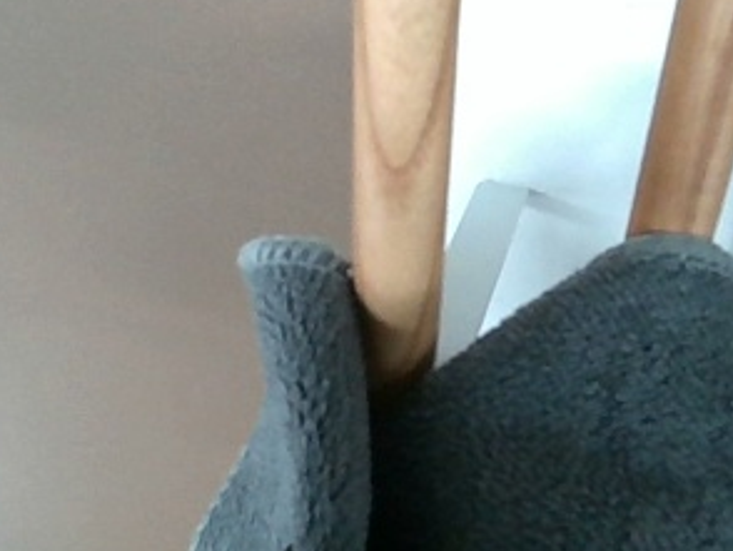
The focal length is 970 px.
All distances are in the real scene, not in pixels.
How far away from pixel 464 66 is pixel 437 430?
5.64 inches

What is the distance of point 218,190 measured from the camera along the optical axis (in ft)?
1.057

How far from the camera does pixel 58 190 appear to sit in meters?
0.348

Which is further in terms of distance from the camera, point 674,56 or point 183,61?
point 183,61

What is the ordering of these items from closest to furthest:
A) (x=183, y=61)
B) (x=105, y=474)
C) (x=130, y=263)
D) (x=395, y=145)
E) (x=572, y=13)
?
(x=395, y=145) → (x=572, y=13) → (x=183, y=61) → (x=130, y=263) → (x=105, y=474)

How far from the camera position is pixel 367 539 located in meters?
0.144

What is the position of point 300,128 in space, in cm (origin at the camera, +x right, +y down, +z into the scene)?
(-2.0, -4.5, 29.8)

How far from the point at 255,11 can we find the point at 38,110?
3.78 inches

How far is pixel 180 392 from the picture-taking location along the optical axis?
1.271ft

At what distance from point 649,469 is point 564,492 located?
13 mm

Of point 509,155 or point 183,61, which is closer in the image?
point 509,155

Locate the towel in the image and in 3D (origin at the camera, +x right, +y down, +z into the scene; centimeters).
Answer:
(614, 464), at (3.7, 2.8, 14.3)

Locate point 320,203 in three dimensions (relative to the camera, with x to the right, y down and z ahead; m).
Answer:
(-0.015, -0.023, 0.311)

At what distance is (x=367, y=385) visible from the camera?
155 millimetres

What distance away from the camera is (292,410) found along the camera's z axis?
0.452ft

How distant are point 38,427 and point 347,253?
0.197 metres

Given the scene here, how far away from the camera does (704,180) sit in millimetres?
152

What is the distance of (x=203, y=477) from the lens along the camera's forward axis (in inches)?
16.26
